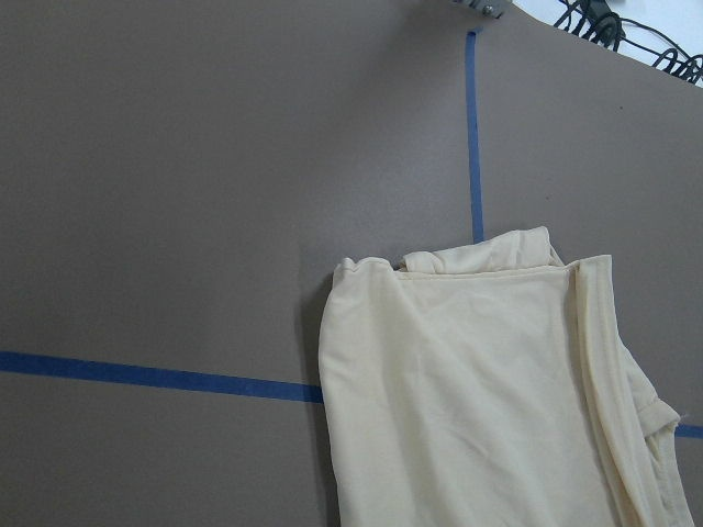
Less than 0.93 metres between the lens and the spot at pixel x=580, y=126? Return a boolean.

true

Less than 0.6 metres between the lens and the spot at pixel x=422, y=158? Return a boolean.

true

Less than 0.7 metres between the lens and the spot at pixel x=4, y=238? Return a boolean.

true

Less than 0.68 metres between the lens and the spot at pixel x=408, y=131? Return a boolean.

true

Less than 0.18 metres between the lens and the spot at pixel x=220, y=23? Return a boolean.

false

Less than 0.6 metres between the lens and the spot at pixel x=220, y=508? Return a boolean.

true

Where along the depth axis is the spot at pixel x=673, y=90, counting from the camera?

0.57 metres

